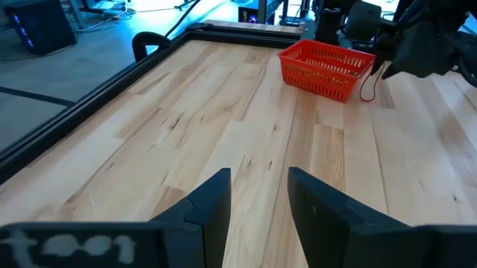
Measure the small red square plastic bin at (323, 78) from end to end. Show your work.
True size ≈ 14.5 cm
Edge pixels: (280, 60), (362, 79)
Size in the image = sqrt((362 - 280)^2 + (79 - 60)^2) = 84 px
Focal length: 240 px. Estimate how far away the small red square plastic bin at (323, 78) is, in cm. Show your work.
Distance = focal length * true size / size in the image = 240 * 14.5 / 84 = 41.4 cm
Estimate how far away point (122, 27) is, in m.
3.411
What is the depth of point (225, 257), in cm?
22.7
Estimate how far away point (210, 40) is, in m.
0.660
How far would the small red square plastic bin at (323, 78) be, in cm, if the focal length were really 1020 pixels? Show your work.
Distance = focal length * true size / size in the image = 1020 * 14.5 / 84 = 176.1 cm
